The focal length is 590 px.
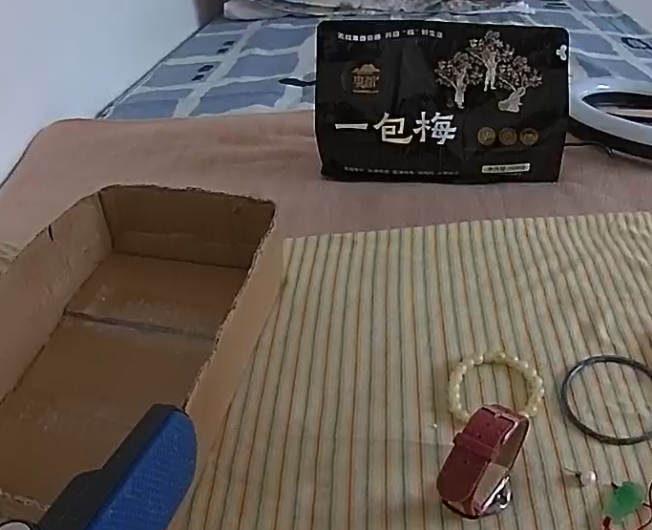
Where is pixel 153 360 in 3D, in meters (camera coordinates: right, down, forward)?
(-0.116, 0.063, 0.377)

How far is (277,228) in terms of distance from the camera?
39.6 cm

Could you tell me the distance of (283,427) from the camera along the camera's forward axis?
1.098 feet

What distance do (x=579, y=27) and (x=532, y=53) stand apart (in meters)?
0.784

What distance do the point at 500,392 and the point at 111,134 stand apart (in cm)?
57.0

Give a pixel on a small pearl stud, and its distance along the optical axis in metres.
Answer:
(581, 477), 0.278 metres

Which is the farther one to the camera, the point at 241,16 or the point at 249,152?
the point at 241,16

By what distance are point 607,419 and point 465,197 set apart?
0.272 meters

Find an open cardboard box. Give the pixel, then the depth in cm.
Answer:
[105,332], 40.0 cm

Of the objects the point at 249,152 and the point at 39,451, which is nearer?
the point at 39,451

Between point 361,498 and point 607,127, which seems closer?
point 361,498

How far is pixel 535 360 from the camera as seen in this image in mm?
355

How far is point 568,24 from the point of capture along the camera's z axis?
113.6 centimetres

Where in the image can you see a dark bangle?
(616, 398)

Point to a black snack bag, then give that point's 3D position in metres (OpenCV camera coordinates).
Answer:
[441,102], at (0.104, -0.150, 0.522)

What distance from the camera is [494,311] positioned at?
39.7 cm

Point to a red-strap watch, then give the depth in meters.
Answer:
(481, 475), 0.247 meters

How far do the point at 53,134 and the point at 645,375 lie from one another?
699 millimetres

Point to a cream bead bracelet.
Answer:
(495,382)

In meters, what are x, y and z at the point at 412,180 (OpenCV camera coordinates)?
(0.083, -0.082, 0.557)

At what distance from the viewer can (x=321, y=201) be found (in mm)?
539

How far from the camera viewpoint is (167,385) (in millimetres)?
358

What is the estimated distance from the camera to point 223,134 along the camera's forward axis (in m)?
0.672
